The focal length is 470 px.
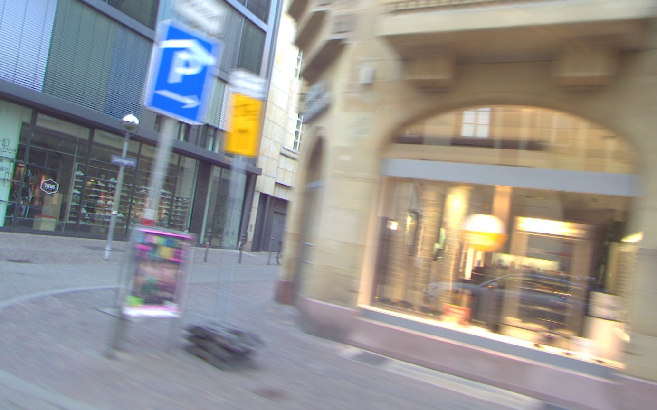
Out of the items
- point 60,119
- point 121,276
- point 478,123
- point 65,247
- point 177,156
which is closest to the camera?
point 478,123

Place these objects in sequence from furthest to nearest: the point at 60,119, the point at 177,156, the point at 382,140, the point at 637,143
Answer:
1. the point at 177,156
2. the point at 60,119
3. the point at 382,140
4. the point at 637,143

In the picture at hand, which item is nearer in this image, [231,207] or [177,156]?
[177,156]

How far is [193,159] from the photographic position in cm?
2035

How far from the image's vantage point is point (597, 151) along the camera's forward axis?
7.83 meters

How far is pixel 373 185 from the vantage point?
21.8 feet

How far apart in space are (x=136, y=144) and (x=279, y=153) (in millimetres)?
9259

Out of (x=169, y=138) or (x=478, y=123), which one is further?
(x=169, y=138)

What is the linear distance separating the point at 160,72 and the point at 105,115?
1323 centimetres

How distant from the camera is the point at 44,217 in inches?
603

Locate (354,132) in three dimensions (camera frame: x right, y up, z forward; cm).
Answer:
(37, 101, 682)

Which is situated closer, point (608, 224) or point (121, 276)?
point (121, 276)

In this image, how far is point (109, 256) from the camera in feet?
40.2

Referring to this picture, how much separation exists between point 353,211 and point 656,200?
3.51 metres

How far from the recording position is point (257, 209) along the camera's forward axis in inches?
975

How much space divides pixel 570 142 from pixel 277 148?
19.6 meters

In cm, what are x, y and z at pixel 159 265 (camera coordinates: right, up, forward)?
(-173, -60, 473)

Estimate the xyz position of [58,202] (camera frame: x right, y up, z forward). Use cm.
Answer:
(-969, 7, 1653)

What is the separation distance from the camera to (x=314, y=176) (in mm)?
9003

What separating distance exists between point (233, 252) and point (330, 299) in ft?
54.9

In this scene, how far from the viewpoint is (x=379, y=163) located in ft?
22.1

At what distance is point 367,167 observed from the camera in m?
6.67

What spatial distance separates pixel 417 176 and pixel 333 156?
4.10 feet
